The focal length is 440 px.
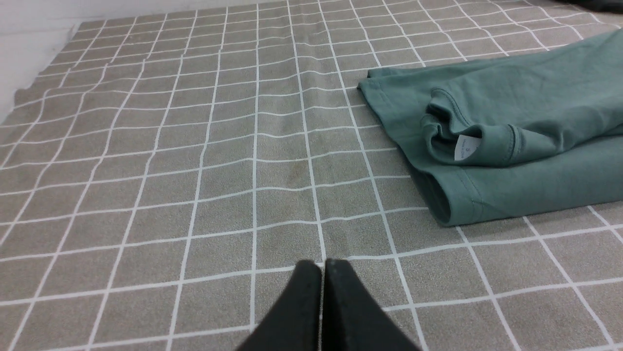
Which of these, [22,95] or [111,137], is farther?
[22,95]

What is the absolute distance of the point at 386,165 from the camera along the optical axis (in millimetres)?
361

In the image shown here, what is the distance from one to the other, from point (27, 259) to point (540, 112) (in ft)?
1.32

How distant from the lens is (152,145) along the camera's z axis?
41.1cm

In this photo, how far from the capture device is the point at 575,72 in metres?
0.39

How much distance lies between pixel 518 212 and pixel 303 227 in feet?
0.48

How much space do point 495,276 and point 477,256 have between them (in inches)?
0.65

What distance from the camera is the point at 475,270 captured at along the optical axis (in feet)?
0.90

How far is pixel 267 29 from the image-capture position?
0.62 metres

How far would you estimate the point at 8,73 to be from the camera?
572mm

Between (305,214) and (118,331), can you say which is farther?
(305,214)

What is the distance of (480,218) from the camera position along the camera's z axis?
0.957 ft

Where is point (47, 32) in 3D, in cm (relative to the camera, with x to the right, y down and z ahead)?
(-41.0, -22.8, 67.9)

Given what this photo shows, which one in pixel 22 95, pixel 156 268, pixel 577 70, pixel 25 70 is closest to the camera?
pixel 156 268

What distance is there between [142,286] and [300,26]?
44.2cm

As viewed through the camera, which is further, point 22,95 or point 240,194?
point 22,95

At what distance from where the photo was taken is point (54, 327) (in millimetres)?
268

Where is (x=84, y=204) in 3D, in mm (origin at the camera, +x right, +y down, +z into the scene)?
(-184, 19, 354)

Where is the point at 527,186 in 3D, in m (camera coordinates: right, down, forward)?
(0.142, 0.003, 0.293)

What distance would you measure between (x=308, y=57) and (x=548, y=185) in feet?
1.06

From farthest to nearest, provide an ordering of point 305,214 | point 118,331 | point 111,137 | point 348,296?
point 111,137 → point 305,214 → point 118,331 → point 348,296

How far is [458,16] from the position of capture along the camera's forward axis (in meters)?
0.59

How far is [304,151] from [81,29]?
1.639 ft
